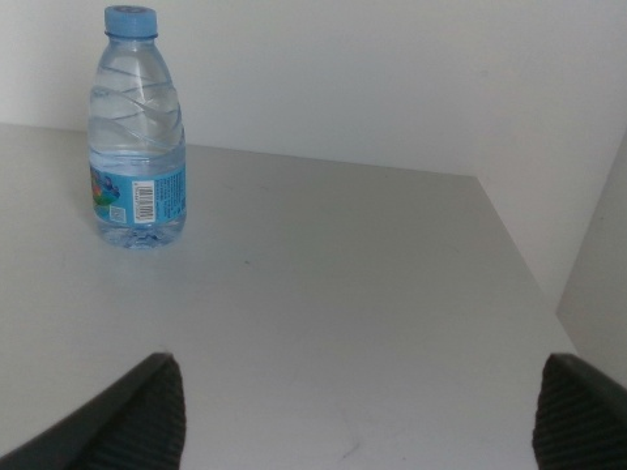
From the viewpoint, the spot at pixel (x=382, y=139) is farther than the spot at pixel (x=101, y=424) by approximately 0.558 m.
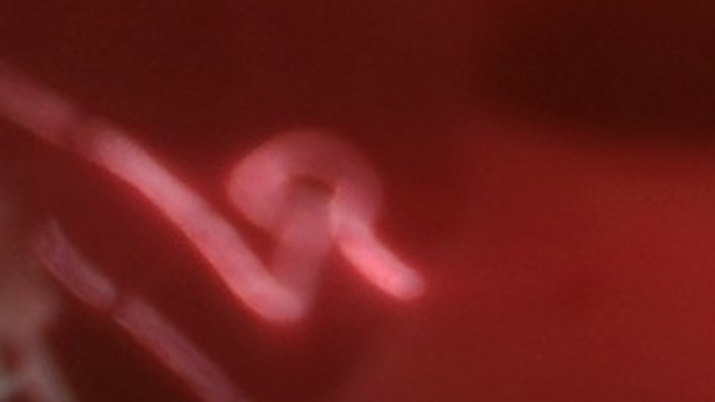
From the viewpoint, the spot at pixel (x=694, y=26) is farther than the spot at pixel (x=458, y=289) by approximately 0.026 m.
